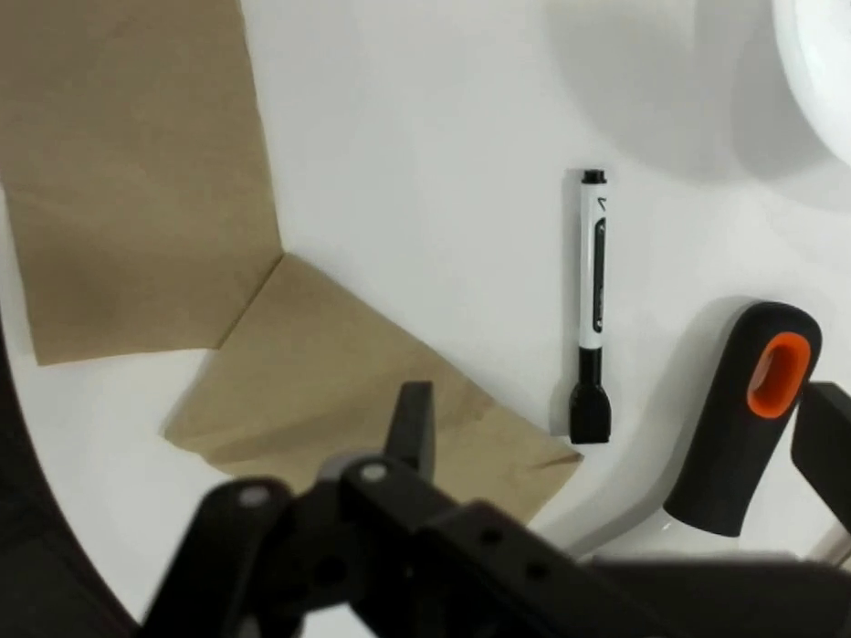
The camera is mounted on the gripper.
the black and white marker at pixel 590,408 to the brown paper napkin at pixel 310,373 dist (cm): 12.6
